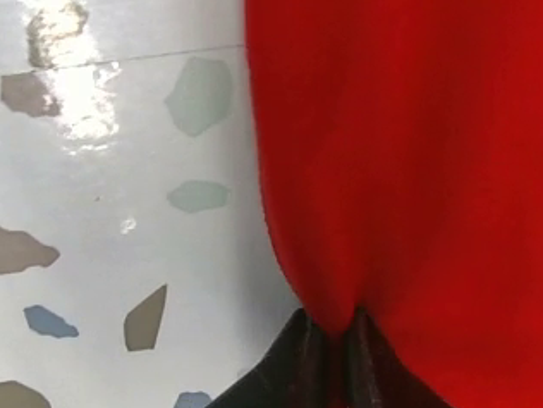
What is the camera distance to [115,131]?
13.0cm

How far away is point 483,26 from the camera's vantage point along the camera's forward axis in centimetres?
12.0

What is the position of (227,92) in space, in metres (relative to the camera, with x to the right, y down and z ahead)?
(-0.008, -0.020, 0.128)

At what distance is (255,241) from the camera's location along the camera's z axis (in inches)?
5.55

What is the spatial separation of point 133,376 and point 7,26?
7.8cm

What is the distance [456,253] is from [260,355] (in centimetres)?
5.0

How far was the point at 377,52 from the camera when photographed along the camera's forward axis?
122 millimetres

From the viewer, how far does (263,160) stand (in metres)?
0.131

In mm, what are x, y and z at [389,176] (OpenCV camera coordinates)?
(23, -5, 132)

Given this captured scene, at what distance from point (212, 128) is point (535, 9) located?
63 mm

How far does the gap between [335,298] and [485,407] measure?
0.050m

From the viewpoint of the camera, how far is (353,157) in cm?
13.1

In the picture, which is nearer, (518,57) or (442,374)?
(518,57)

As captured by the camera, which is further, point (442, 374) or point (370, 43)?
point (442, 374)

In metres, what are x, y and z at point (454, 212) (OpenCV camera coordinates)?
(0.037, 0.002, 0.135)

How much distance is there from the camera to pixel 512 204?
133mm

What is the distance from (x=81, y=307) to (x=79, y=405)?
0.090 ft

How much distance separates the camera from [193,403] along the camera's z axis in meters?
0.159

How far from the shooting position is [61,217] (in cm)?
13.8

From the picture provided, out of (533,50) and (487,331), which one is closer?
(533,50)
